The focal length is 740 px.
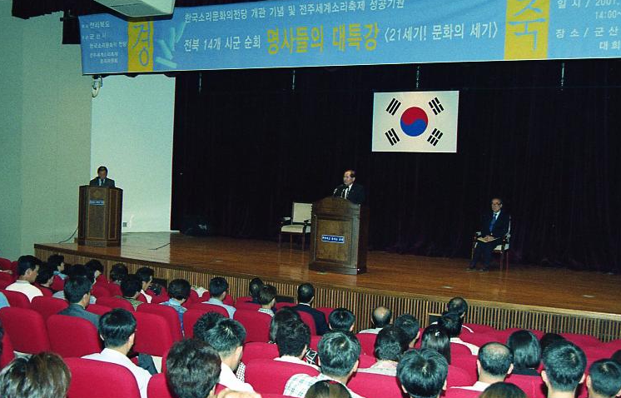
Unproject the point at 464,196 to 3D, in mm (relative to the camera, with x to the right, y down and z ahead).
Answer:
(2429, -38, 12289)

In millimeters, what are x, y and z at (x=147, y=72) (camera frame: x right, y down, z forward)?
(-2208, -1725, 9992)

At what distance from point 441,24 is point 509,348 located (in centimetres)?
512

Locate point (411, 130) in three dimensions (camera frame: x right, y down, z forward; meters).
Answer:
(1.59, -1.09, 12.23)

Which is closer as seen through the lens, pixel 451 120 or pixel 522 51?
pixel 522 51

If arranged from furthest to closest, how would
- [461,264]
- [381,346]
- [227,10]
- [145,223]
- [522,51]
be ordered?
[145,223] → [461,264] → [227,10] → [522,51] → [381,346]

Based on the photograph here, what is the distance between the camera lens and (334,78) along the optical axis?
12.7 m

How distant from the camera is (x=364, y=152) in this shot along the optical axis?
13.0 meters

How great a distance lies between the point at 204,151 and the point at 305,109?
226cm

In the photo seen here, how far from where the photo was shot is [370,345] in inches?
209

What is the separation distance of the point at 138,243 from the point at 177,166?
308cm

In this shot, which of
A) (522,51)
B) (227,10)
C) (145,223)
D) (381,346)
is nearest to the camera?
(381,346)

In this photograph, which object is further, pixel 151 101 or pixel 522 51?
pixel 151 101

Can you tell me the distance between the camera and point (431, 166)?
12554mm

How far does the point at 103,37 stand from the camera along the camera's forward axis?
10.3 meters

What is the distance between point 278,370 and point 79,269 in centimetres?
291

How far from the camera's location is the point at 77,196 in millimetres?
11942

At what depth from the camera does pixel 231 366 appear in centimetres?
343

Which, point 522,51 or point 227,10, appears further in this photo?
point 227,10

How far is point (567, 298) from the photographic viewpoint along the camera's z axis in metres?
8.35

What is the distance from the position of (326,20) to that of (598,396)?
6323mm

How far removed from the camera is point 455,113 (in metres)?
11.9

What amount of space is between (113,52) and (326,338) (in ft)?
26.5
